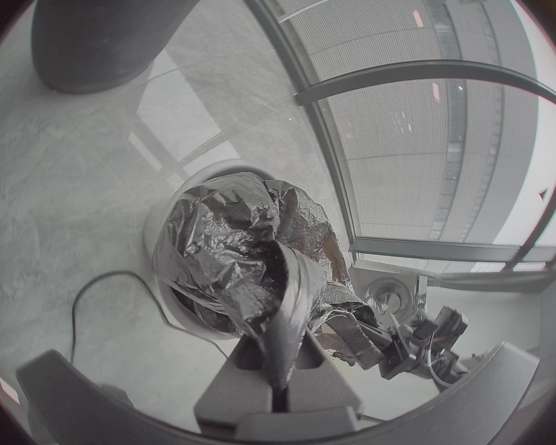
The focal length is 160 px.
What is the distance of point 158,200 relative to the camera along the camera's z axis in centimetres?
28.7

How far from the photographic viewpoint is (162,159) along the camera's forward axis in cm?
28.4

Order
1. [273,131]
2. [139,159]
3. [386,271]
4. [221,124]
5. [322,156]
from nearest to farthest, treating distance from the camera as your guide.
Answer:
[139,159] < [221,124] < [273,131] < [322,156] < [386,271]

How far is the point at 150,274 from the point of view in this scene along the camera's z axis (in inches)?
10.85

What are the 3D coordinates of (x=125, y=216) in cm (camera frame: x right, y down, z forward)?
(-28.9, -1.0, 23.7)

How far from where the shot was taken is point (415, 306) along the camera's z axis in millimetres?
1018

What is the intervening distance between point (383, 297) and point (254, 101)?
169.8 cm

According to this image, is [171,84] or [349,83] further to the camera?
[349,83]

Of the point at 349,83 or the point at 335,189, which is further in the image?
the point at 335,189

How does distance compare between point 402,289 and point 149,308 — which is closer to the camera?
point 149,308

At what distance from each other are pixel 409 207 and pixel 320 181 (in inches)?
28.73

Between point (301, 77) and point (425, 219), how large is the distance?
1.259 meters

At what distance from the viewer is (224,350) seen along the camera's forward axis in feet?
1.351

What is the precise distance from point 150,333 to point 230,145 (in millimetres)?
514

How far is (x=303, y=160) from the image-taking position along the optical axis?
27.74 inches

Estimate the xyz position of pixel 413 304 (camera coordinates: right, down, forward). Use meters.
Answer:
(1.142, 0.694, 1.036)

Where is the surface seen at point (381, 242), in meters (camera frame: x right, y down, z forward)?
(0.957, 0.186, 1.350)

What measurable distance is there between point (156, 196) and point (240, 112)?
343 mm

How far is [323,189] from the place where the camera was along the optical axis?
87.6 cm

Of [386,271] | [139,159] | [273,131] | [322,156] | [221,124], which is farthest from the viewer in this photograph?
[386,271]

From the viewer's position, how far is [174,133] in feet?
0.965

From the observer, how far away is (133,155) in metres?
0.237

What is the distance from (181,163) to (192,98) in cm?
17.2
